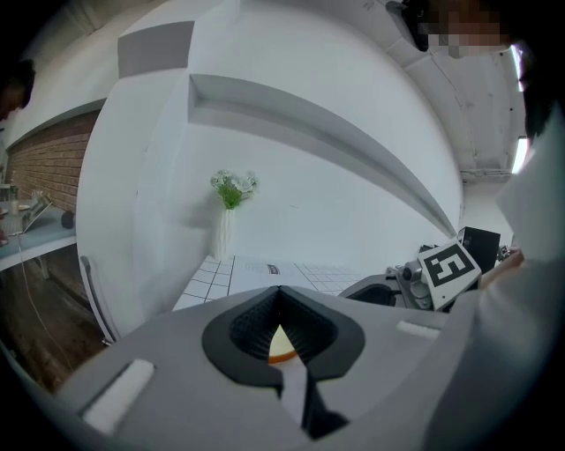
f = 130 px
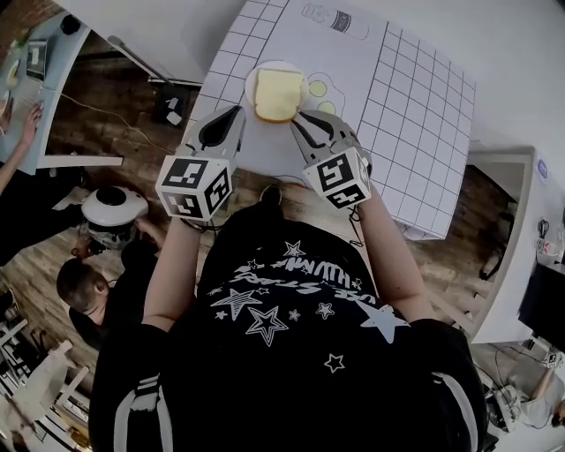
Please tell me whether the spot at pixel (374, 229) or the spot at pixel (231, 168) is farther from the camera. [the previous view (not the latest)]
spot at pixel (374, 229)

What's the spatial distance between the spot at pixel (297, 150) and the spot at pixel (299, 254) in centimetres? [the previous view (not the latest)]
52.4

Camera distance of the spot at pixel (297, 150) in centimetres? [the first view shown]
59.1

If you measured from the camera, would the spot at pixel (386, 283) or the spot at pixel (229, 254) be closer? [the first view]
spot at pixel (386, 283)

